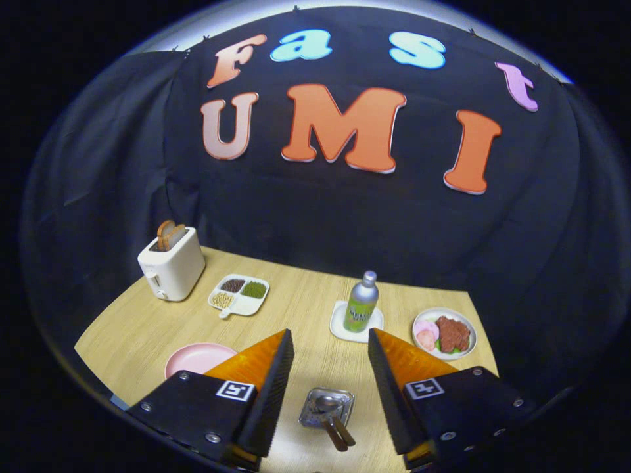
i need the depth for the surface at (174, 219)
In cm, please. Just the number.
90.8
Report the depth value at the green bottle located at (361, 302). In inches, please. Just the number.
16.2
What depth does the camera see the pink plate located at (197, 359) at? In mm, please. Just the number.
347
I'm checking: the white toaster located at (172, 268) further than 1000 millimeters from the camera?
no
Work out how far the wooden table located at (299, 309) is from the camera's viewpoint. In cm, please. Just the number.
55.3
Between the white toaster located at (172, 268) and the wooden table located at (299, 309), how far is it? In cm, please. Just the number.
36.6
